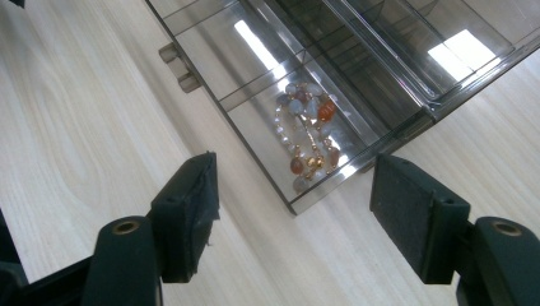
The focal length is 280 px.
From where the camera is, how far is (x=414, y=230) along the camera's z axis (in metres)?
0.077

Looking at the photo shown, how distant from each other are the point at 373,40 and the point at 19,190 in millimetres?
285

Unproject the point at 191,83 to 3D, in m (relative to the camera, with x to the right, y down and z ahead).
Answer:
(-0.047, -0.042, 0.166)

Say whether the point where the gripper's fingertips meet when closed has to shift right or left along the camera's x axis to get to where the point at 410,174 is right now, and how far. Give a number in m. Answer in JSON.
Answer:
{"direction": "right", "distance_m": 0.033}

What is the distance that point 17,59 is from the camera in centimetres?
25.9

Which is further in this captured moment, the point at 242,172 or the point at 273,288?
the point at 242,172

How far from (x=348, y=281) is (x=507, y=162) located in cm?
18.2

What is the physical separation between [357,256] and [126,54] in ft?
0.910

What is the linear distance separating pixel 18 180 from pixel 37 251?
6.2 cm

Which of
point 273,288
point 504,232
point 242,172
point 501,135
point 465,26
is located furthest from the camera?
point 465,26

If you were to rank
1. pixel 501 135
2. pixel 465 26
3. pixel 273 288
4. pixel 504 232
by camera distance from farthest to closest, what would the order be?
pixel 465 26 > pixel 501 135 > pixel 273 288 > pixel 504 232

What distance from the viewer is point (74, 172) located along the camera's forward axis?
229 millimetres

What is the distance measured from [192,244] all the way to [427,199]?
0.062 meters

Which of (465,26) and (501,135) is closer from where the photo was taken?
(501,135)

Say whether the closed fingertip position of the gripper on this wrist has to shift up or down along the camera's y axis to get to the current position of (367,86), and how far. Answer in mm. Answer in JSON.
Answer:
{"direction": "up", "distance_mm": 54}

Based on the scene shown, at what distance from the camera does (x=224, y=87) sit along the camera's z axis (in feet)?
0.851

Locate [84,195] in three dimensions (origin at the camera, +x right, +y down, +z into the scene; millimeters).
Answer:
(-150, 35, 223)

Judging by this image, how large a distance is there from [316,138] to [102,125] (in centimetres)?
19.2

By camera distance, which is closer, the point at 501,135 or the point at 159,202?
the point at 159,202

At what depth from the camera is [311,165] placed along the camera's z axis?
0.166 metres

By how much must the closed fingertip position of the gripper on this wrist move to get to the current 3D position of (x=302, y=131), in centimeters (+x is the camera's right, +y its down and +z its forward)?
(1.1, -1.9, 5.5)

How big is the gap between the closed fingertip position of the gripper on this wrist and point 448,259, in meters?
0.060

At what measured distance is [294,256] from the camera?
0.216m

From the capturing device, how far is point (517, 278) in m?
0.050

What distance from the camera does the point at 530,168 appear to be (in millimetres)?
247

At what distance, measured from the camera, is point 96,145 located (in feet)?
0.777

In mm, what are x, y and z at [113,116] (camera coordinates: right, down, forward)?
(-139, -32, 246)
